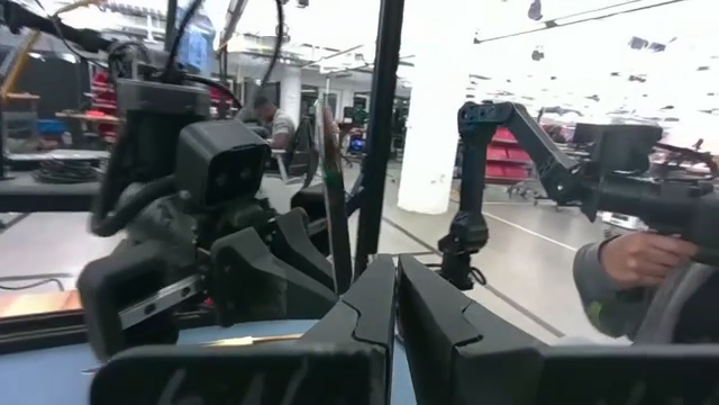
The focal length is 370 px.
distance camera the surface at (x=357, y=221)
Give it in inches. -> 26.8 inches
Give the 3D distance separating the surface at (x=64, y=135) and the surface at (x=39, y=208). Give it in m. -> 5.286 meters
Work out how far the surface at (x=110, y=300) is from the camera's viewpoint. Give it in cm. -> 16.5 centimeters
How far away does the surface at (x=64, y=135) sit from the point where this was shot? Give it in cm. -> 482.0 centimeters
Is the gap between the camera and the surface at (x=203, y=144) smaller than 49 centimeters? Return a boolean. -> true
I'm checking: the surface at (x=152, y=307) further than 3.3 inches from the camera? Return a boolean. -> true
